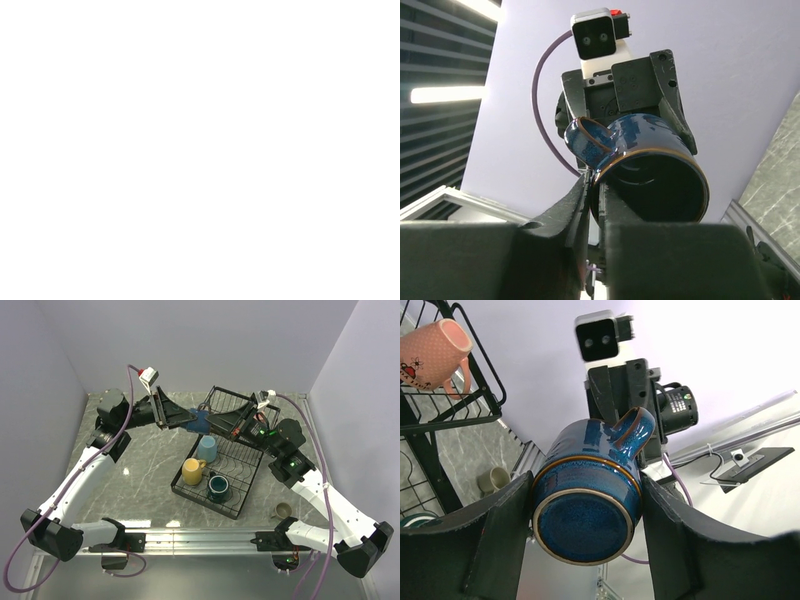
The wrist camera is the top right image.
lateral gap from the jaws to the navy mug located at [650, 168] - 1.4 inches right
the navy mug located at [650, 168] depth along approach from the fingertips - 0.6 inches
